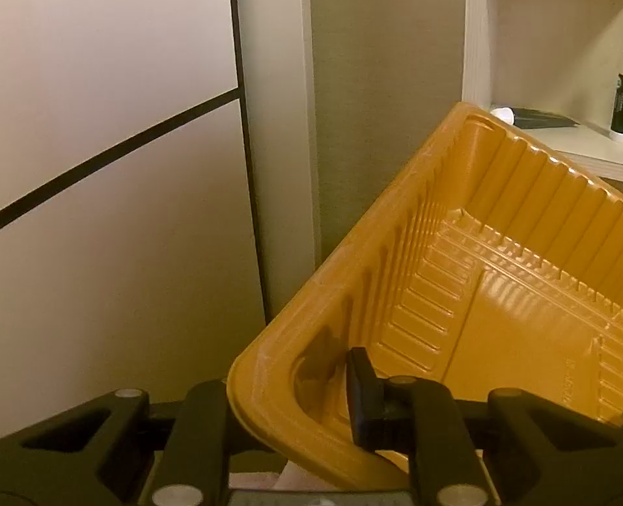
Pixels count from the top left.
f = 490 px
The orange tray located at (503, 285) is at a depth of 271 mm.
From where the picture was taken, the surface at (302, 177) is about 460 mm away.
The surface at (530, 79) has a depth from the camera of 353 mm.
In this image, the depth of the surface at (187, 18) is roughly 336 mm.
